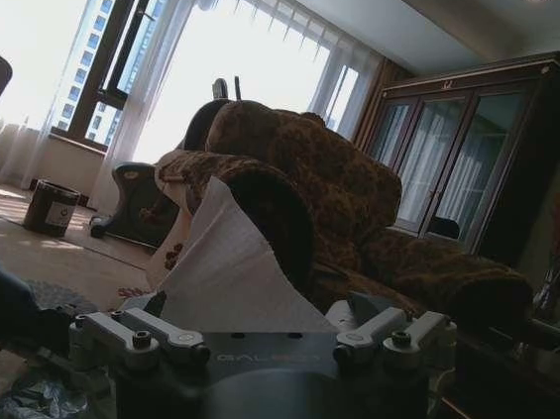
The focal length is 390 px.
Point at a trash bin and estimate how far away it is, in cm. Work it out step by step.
Pixel: (55, 202)
Opposite edges: (42, 233), (59, 186)
Apparent size = sqrt((59 - 42)^2 + (233 - 186)^2) = 50 px
Physical size: about 26.5 cm
Depth = focal length * physical size / apparent size = 390 * 26.5 / 50 = 206.7 cm
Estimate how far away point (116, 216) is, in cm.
246.0
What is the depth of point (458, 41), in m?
2.946
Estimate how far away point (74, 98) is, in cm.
308.4
